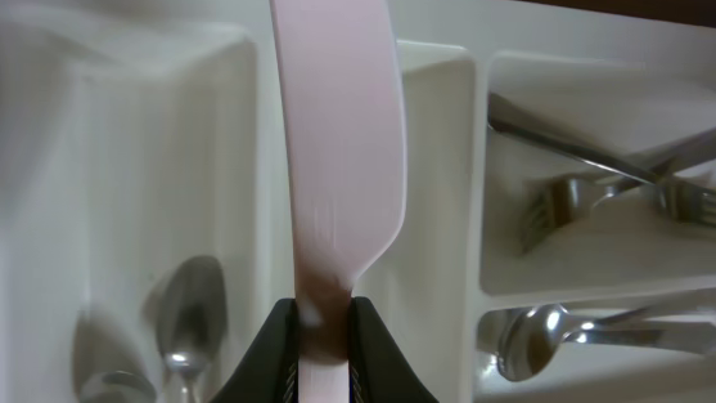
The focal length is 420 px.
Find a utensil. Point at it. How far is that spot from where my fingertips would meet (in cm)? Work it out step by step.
Where the fingertips would meet: at (324, 320), depth ≈ 9.5 cm
Utensil: at (190, 327), depth ≈ 17.9 cm
Forward = object depth - fingertip depth = 17.9 - 9.5 = 8.4 cm
Right of the fingertips ≈ -5.8 cm
Down from the fingertips ≈ 3.3 cm
Straight-line distance = sqrt(forward^2 + right^2 + down^2) = sqrt(8.4^2 + (-5.8)^2 + 3.3^2) = 10.7 cm
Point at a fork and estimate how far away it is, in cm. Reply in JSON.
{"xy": [690, 202], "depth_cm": 24.1}
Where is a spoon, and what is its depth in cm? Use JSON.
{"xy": [545, 326], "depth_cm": 20.5}
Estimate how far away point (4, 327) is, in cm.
12.8
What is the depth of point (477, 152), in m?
0.163
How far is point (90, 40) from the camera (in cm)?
13.4
